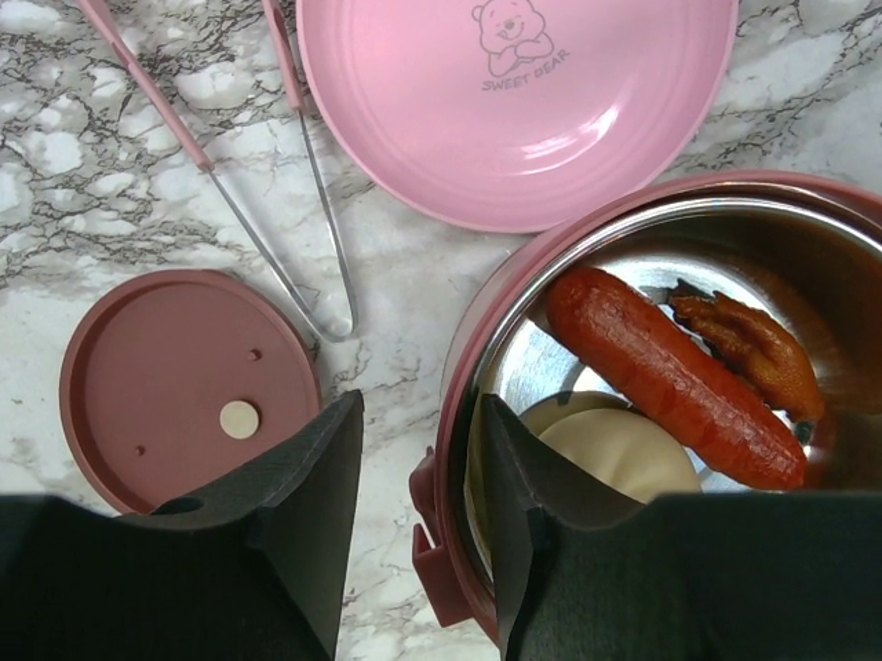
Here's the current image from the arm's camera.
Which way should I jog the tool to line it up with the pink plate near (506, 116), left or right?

right

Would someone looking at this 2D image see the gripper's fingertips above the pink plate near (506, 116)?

no

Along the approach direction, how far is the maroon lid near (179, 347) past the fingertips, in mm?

100 millimeters

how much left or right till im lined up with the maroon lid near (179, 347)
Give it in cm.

13.6 centimeters left

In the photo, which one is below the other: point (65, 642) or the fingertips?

point (65, 642)

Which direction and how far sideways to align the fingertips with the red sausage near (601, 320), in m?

0.052 meters right

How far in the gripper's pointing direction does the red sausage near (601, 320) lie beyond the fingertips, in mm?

22 millimeters

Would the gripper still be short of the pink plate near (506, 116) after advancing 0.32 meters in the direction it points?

no

